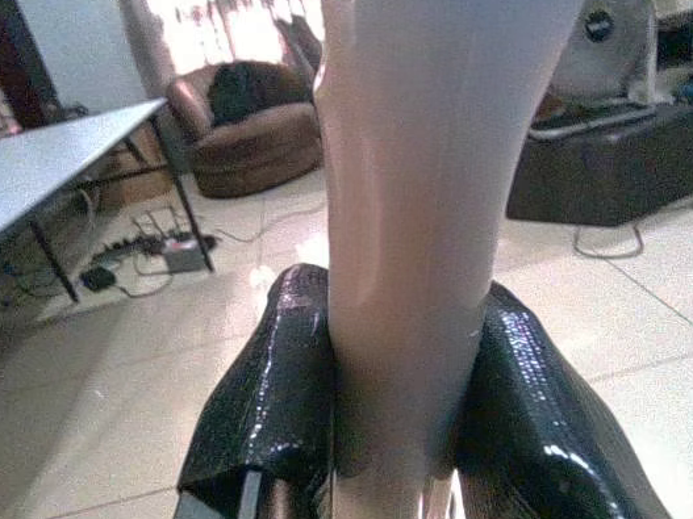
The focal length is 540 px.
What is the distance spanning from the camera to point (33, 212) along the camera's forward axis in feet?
2.92

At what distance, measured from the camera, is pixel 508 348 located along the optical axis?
0.07 meters

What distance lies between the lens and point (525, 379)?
0.07 m

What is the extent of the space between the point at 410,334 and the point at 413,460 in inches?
0.89

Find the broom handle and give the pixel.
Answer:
(426,191)

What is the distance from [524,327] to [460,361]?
0.58 inches

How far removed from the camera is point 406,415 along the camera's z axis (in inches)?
2.72

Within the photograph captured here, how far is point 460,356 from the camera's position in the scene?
0.222 ft

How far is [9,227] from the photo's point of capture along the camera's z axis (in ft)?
2.72

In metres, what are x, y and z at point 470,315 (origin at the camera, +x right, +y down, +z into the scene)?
(0.015, 0.007, 0.065)

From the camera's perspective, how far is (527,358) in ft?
0.23

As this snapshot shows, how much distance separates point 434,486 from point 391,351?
0.03 metres

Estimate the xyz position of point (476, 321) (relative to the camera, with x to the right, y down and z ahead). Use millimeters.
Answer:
(16, 8, 67)

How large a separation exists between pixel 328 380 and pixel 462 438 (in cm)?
2.5

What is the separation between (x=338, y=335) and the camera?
6.7 cm
